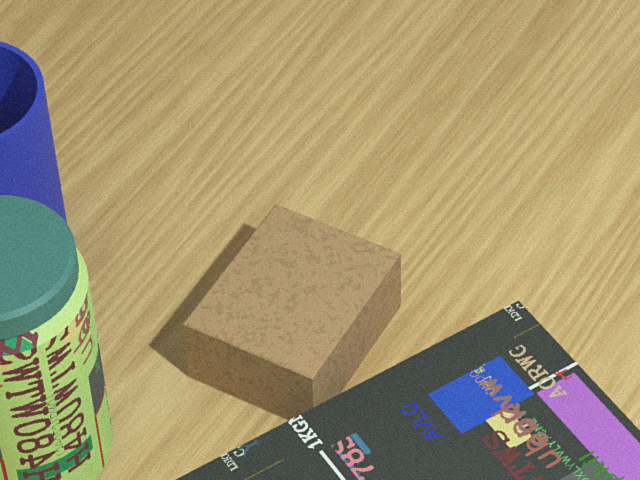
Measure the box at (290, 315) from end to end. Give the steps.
Actual size: about 9.1 cm
Endpoints: (235, 396), (348, 233)
Size in the image = sqrt((348 - 235)^2 + (396 - 233)^2) = 198 px
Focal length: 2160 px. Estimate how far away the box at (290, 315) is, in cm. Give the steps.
Distance = focal length * actual size / size in the image = 2160 * 9.1 / 198 = 99.3 cm
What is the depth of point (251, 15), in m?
1.16
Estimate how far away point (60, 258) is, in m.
0.86
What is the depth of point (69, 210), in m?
1.06
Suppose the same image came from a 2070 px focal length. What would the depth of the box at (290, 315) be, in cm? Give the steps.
Distance = focal length * actual size / size in the image = 2070 * 9.1 / 198 = 95.1 cm
